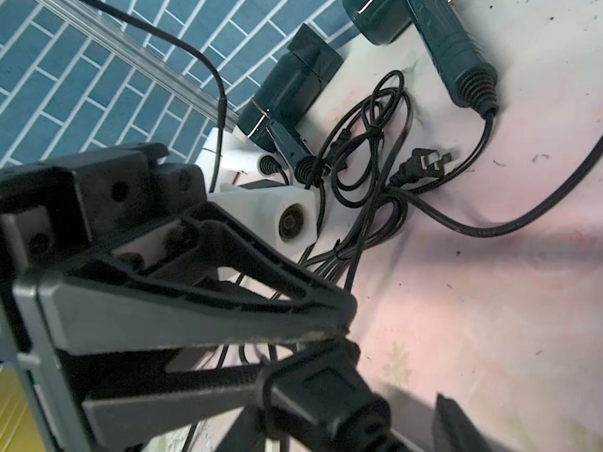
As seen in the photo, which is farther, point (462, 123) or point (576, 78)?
point (462, 123)

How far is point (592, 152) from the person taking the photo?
0.165 metres

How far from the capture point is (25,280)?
0.347ft

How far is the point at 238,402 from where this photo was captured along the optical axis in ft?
0.365

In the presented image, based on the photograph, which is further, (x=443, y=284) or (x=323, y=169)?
(x=323, y=169)

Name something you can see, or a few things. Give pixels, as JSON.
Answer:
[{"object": "plug", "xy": [323, 398]}]

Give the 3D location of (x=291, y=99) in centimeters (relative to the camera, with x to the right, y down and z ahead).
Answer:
(-1.1, -15.5, 46.7)

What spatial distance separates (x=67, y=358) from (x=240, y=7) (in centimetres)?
55.6

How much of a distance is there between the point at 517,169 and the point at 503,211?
0.086 ft

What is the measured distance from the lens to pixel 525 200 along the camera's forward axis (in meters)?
0.188

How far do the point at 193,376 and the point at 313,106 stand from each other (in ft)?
1.370

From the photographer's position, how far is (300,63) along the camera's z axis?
45.4 centimetres

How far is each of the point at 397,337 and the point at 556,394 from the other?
9.2 cm

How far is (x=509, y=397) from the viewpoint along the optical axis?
0.158 metres

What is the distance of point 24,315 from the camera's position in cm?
10.9

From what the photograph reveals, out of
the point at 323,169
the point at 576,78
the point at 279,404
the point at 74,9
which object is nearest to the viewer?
the point at 279,404

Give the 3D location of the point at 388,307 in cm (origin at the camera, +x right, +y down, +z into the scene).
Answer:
(6.0, 5.1, 23.9)

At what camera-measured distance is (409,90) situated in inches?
12.71
